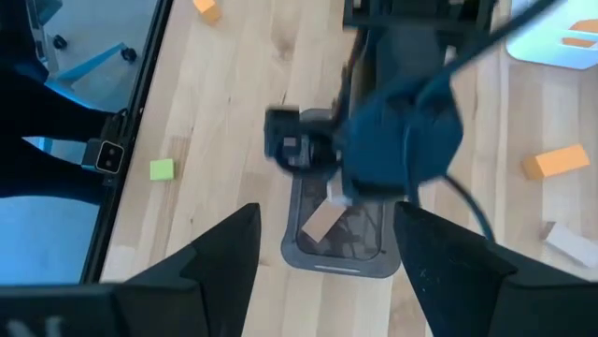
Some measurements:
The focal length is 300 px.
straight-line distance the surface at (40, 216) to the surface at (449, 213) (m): 1.63
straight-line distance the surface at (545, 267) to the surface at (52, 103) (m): 1.16
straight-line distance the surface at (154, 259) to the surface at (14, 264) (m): 1.34
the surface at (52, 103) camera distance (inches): 35
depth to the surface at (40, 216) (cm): 132
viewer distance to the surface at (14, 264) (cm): 129
